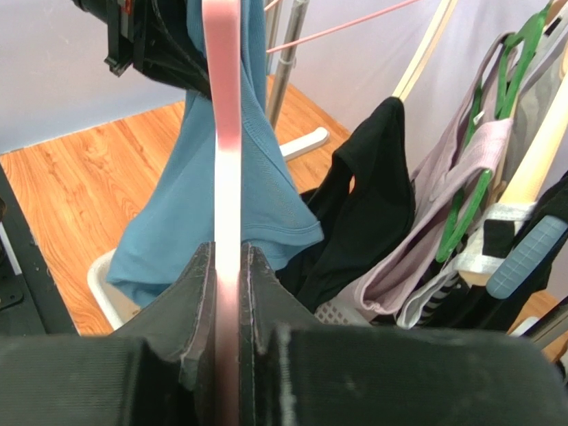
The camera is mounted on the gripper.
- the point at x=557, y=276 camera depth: 80.5 centimeters
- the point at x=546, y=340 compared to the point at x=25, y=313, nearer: The point at x=546, y=340
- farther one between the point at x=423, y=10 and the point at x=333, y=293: The point at x=423, y=10
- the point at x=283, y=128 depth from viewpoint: 101.2 centimeters
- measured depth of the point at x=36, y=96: 82.4 centimeters
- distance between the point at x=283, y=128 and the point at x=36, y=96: 53.0 centimeters
